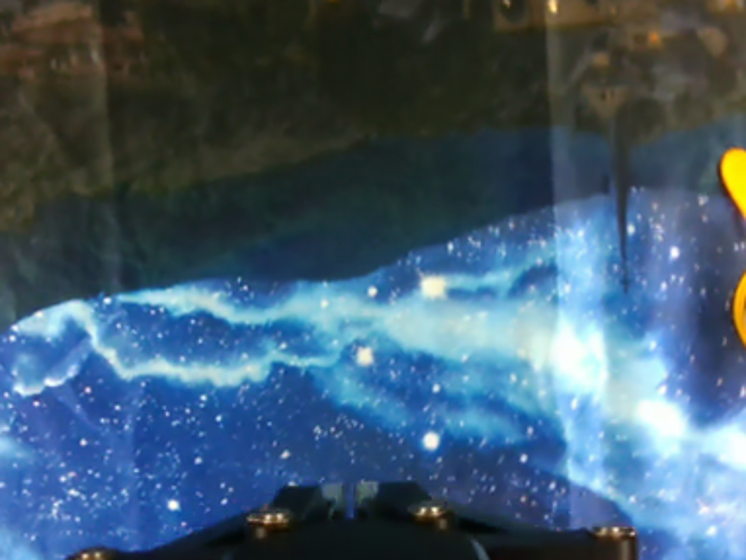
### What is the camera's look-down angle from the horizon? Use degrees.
85

